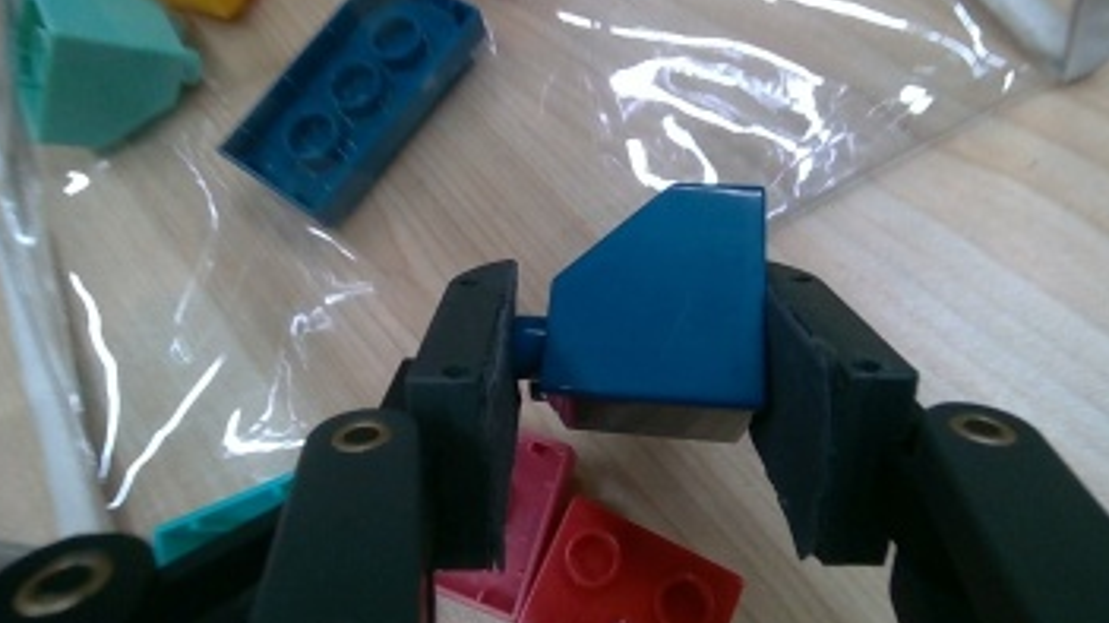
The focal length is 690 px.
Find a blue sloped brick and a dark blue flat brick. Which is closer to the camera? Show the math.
Blue sloped brick: pixel (661, 308), depth: about 9.3 cm
Dark blue flat brick: pixel (345, 93), depth: about 16.7 cm
Depths: 9.3 < 16.7
Answer: blue sloped brick
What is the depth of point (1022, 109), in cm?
15.5
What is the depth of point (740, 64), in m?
0.17
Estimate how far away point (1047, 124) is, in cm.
15.3
